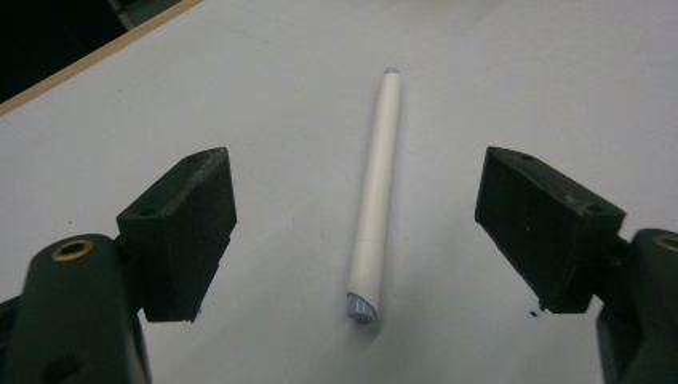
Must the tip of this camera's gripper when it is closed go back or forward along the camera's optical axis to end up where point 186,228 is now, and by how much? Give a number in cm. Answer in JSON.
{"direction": "back", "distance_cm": 2.9}

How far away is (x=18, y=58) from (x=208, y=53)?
141.5 cm

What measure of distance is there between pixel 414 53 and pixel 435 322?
176mm

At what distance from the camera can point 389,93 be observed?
0.199 metres

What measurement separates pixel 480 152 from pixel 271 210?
108mm

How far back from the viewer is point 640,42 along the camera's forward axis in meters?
0.191

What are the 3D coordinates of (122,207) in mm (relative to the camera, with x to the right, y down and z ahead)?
(-129, 9, 205)

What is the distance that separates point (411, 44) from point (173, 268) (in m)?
0.222

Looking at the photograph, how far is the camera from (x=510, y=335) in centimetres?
12.0

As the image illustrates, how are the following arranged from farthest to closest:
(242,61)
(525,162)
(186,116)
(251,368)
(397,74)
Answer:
(242,61)
(186,116)
(397,74)
(251,368)
(525,162)

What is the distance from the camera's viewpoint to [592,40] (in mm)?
201

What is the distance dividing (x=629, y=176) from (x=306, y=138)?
15.6cm

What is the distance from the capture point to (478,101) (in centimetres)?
19.2

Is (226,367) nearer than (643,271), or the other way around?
(643,271)

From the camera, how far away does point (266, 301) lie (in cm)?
14.8

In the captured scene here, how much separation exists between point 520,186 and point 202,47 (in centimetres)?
31.0

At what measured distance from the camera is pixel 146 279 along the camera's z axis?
0.074 m

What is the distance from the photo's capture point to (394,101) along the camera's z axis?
0.645 feet

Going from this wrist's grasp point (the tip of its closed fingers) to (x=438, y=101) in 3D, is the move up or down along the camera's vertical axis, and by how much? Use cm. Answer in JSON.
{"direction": "up", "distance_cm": 4.7}

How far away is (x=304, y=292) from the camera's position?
14.7 cm

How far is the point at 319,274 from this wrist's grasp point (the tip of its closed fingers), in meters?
0.060

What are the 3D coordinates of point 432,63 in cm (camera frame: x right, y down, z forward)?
(6.0, -8.3, 22.2)

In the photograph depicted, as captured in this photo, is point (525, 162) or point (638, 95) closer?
point (525, 162)

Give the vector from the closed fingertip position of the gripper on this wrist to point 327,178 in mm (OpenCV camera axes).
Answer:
(-11, -3, 75)

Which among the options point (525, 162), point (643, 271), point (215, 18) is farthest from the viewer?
point (215, 18)

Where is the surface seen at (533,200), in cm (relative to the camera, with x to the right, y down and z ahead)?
(4.7, 0.2, 8.4)

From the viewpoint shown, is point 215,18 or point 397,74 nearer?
point 397,74
